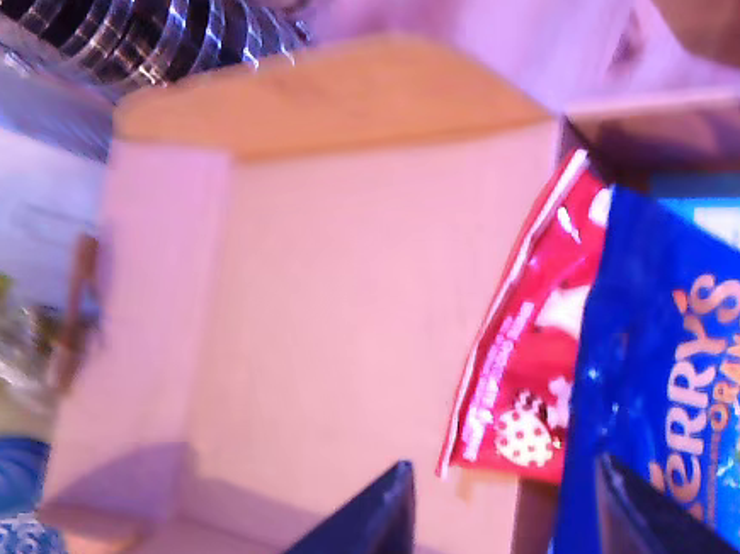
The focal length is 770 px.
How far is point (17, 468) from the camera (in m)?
0.41
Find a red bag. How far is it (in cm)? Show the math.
Position in the image: (509, 420)
Endpoints: (500, 470), (552, 180)
Apparent size = sqrt((552 - 500)**2 + (470 - 180)**2) = 295 px
Actual size ~ 10.5 cm
Depth = focal length * actual size / apparent size = 770 * 10.5 / 295 = 27.4 cm
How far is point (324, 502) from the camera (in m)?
0.32
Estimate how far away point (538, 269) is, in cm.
27.1
